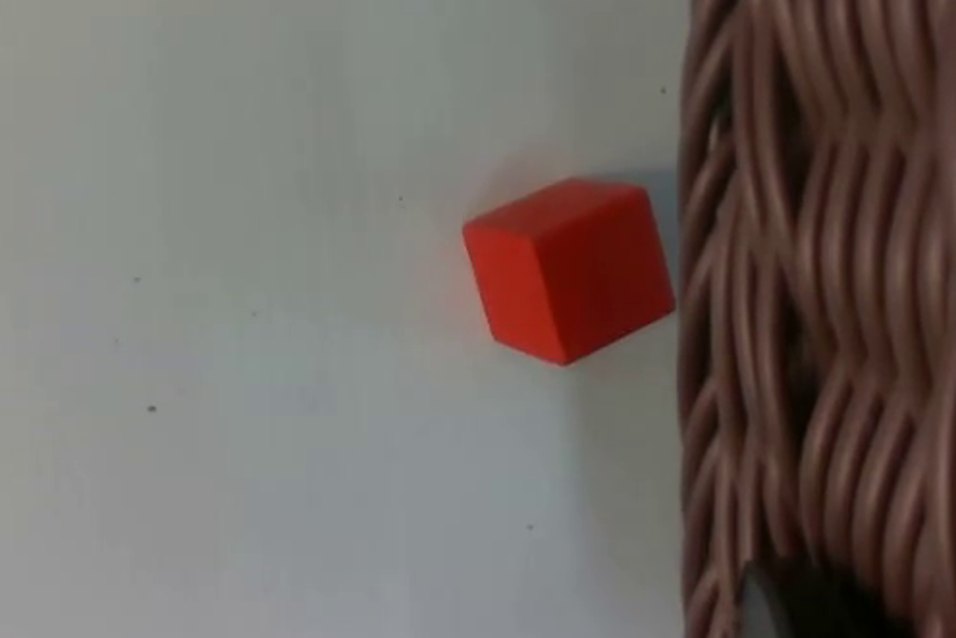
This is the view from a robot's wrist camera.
Is the small red block small enough across to fit a 0.08 m opening?
Yes

